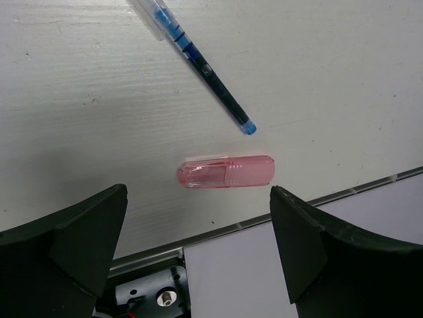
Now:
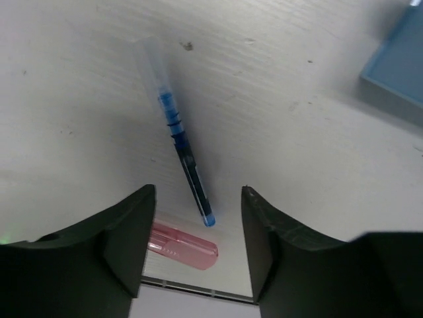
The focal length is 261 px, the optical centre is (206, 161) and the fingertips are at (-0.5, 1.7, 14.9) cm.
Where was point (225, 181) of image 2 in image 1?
[245, 81]
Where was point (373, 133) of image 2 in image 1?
out of view
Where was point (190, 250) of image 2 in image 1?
[249, 169]
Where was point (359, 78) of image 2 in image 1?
out of view
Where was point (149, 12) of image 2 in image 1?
out of view
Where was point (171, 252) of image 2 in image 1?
[233, 180]
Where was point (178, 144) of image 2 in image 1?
[191, 57]
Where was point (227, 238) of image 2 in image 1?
[272, 143]
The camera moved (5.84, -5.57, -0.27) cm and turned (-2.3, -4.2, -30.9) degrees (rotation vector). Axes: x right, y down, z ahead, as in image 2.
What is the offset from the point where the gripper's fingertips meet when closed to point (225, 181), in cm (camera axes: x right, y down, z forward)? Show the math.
Same point in image 1: (245, 81)
Lens distortion: small
Without the rotation = (245, 81) rotated by (2.3, 4.2, 30.9) degrees = (304, 106)
Parallax in x = 304 - 225 = 79 px
Pixels from centre = 304 - 206 = 98 px
Depth = (focal length · move right - pixels from centre · move ahead) / parallax = (261 · 5.84 - 98 · (-0.27)) / 79 = (1524.24 - (-26.46)) / 79 = 1550.7 / 79 = 19.6 cm
Right of the camera = (x - centre x) · depth / focal length = (225 - 206) · 19.6 / 261 = 1.4 cm
Down from the camera = (y - centre y) · depth / focal length = (181 - 161) · 19.6 / 261 = 1.5 cm
From the fingertips = (right, down, depth) - fingertips = (1.4, 1.5, 19.6) - (-0.5, 1.7, 14.9) = (1.9, -0.2, 4.7) cm
Between the fingers? no
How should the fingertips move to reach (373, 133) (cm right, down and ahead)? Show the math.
Same point in image 1: out of view, so can't triangulate
Depth by eye ≈ 17.7 cm
Right of the camera ≈ 11.5 cm
Down from the camera ≈ -1.9 cm
From the fingertips = (right, down, depth) - fingertips = (11.5, -1.9, 17.7) - (-0.5, 1.7, 14.9) = (12.0, -3.6, 2.8) cm
Between the fingers? no
